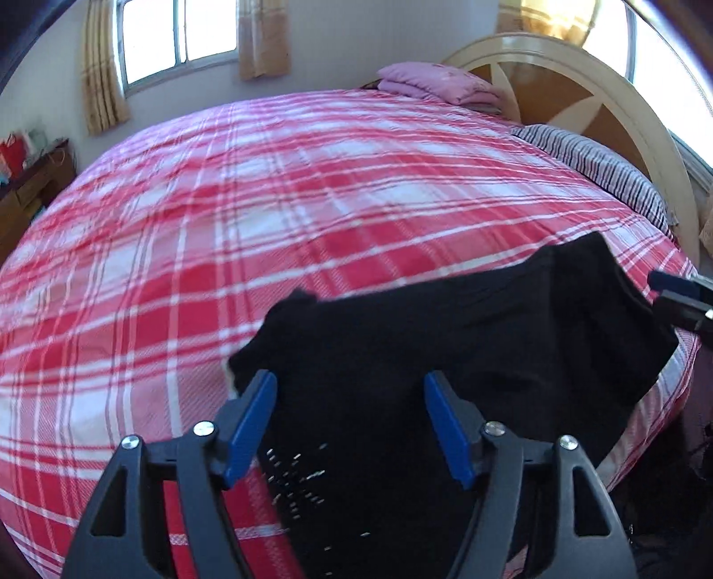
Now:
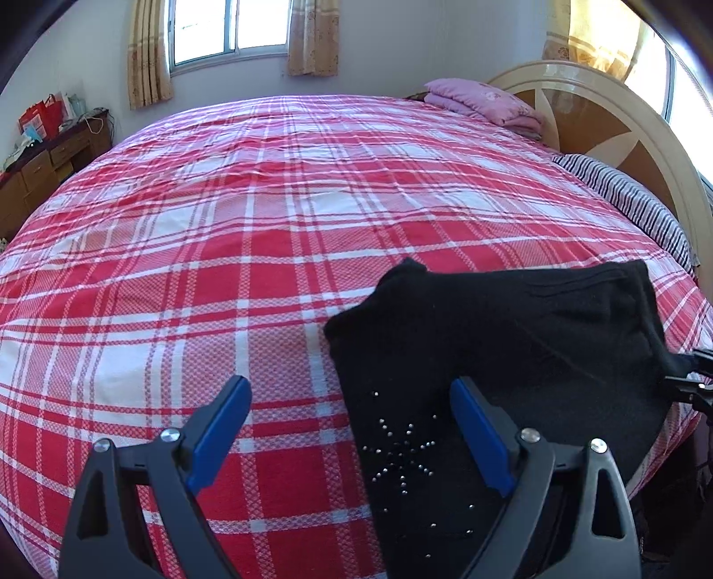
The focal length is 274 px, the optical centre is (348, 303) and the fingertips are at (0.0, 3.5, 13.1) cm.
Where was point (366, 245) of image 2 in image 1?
[284, 267]
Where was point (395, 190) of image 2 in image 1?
[325, 197]
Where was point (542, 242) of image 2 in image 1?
[485, 229]
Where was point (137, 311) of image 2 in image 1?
[94, 360]
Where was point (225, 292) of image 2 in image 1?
[159, 334]
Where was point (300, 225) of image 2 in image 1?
[225, 254]
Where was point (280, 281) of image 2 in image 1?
[203, 318]
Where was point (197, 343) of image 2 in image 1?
[140, 386]
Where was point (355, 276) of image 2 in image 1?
[271, 302]
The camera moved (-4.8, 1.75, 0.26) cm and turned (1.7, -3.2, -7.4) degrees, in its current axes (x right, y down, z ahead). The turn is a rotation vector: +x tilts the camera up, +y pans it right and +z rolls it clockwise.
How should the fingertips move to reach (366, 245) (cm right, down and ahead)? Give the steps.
Match in image 1: (284, 267)
Lens distortion: small
Without the rotation = (284, 267) rotated by (-1.7, 3.2, 7.4) degrees = (305, 269)
Parallax in x = 305 - 366 = -61 px
Pixels from centre = 305 - 348 = -43 px
Depth = (focal length × move right - pixels from centre × move ahead) / parallax = (274 × (-4.8) - (-43) × 0.26) / (-61) = (-1315.2 - (-11.18)) / (-61) = -1304.02 / (-61) = 21.4 cm
Right of the camera = (x - centre x) × depth / focal length = (366 - 348) × 21.4 / 274 = 1.4 cm
Down from the camera = (y - centre y) × depth / focal length = (245 - 303) × 21.4 / 274 = -4.5 cm
Offset = (right, down, depth) - fingertips = (1.4, -4.5, 21.4) - (0.0, 3.5, 13.1) = (1.4, -8.0, 8.3) cm
Between the fingers? no
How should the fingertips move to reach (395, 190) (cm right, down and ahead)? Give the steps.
Match in image 1: (325, 197)
Lens distortion: too large to triangulate
Estimated depth ≈ 28.1 cm
Right of the camera ≈ 5.3 cm
Down from the camera ≈ -12.5 cm
Offset = (right, down, depth) - fingertips = (5.3, -12.5, 28.1) - (0.0, 3.5, 13.1) = (5.3, -16.0, 15.0) cm
Between the fingers? no
